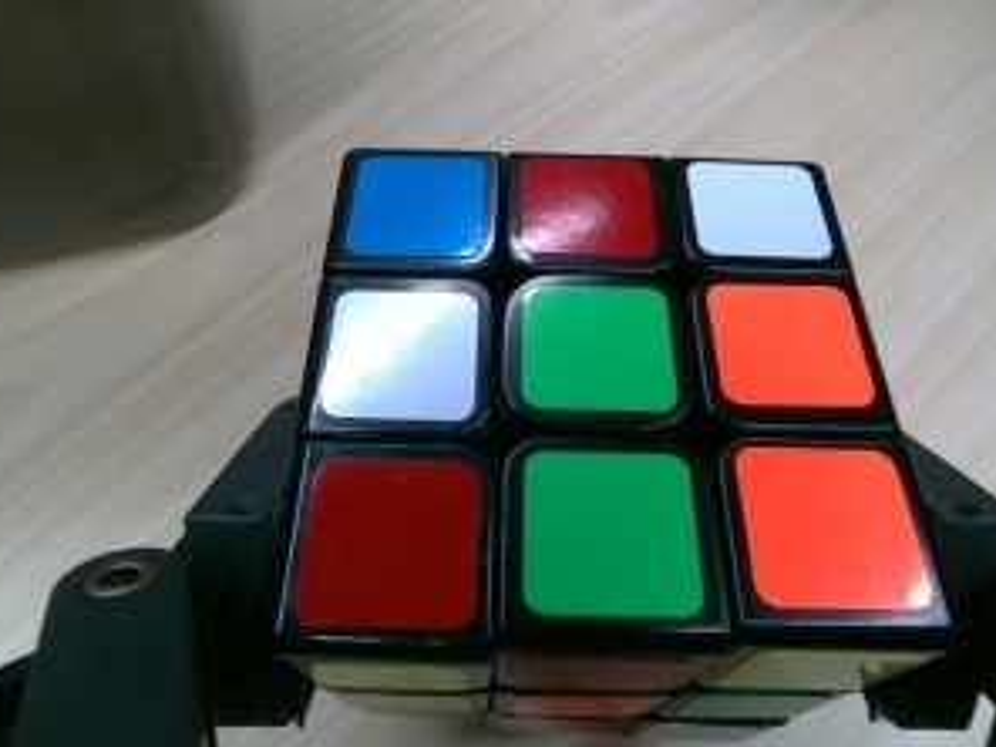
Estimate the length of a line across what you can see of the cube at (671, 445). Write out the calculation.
Real size ≈ 5.4 cm
Endpoints: (302, 430), (904, 456)
Size in pixels = √((904 − 302)² + (456 − 430)²) = 603 px
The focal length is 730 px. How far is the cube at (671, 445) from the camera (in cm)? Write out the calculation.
Distance from the camera = focal length × real size ÷ size in pixels = 730 × 5.4 ÷ 603 = 6.5 cm
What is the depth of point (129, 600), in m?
0.06
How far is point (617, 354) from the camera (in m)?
0.07
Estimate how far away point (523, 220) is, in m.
0.08
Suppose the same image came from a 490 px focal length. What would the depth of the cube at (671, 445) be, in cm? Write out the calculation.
Distance from the camera = focal length × real size ÷ size in pixels = 490 × 5.4 ÷ 603 = 4.4 cm
